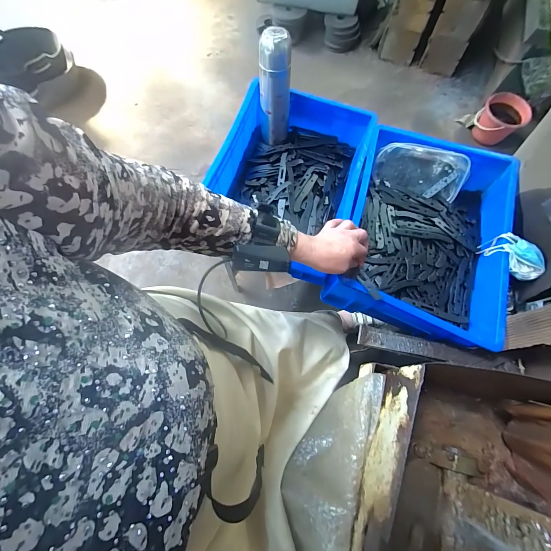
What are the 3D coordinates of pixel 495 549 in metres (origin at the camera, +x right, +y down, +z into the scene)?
(0.294, 0.366, 0.388)

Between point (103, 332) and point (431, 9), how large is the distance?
2249 mm

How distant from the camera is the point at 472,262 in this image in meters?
0.598

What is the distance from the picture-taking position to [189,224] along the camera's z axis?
13.19 inches

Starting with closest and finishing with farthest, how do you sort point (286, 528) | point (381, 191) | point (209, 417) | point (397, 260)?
point (209, 417) → point (286, 528) → point (397, 260) → point (381, 191)

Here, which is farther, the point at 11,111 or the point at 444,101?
the point at 444,101

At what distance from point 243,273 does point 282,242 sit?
94.8cm

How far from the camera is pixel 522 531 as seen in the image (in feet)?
1.210

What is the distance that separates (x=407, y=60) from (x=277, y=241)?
211.9 centimetres

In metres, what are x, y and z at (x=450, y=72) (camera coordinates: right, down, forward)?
(1.055, -1.221, 1.749)

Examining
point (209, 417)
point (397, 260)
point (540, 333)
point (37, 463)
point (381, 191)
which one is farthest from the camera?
point (381, 191)

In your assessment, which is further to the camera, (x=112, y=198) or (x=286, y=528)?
(x=286, y=528)

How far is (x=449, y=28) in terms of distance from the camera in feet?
5.271

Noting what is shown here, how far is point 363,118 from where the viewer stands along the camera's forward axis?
691 millimetres

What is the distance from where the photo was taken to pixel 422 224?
0.635 metres

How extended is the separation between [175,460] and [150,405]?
3.6 centimetres

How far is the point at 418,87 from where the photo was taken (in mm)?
1761

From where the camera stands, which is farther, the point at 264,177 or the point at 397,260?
the point at 264,177

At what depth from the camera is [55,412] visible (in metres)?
0.136

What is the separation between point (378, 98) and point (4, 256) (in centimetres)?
208.3

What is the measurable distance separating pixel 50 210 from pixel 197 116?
181.7 cm

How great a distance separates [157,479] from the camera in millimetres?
164

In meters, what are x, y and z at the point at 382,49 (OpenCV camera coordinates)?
(0.674, -1.424, 1.824)
